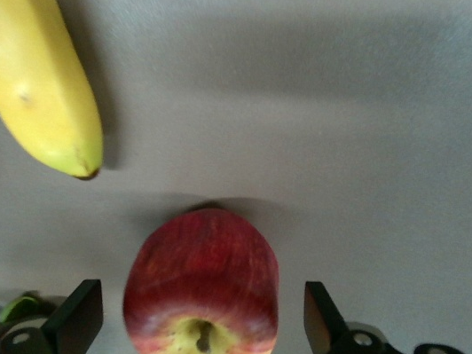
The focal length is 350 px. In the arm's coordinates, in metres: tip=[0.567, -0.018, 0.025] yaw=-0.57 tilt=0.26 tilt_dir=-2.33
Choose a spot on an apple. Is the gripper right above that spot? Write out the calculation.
Apple: at (202, 295)
Where the gripper would land: (203, 299)
Gap right in the image ~ 0.004 m
Gap up in the image ~ 0.029 m
Image right, in the arm's axes = (cos(yaw), sin(yaw)) = (cos(-0.57), sin(-0.57)) = (0.842, -0.540)
Image up, in the arm's axes = (-sin(yaw), cos(yaw)) = (0.540, 0.842)
Move = gap right * image right + gap up * image up = 0.004 * (0.842, -0.540) + 0.029 * (0.540, 0.842) = (0.019, 0.022) m
New position = tip + move = (0.567, -0.018) + (0.019, 0.022) = (0.586, 0.004) m
Length of the move = sqrt(0.019**2 + 0.022**2) = 0.029 m
Lined up (within 0.02 m)? 0.029 >= 0.02, so no
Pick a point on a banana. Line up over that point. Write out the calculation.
Banana: at (21, 59)
Where the gripper would land: (203, 299)
Gap right in the image ~ -0.062 m
Gap up in the image ~ 0.111 m
Image right, in the arm's axes = (cos(yaw), sin(yaw)) = (cos(-0.57), sin(-0.57)) = (0.842, -0.540)
Image up, in the arm's axes = (-sin(yaw), cos(yaw)) = (0.540, 0.842)
Move = gap right * image right + gap up * image up = -0.062 * (0.842, -0.540) + 0.111 * (0.540, 0.842) = (0.008, 0.127) m
New position = tip + move = (0.567, -0.018) + (0.008, 0.127) = (0.575, 0.109) m
Length of the move = sqrt(0.008**2 + 0.127**2) = 0.127 m
Already lined up (within 0.02 m)? 0.127 >= 0.02, so no
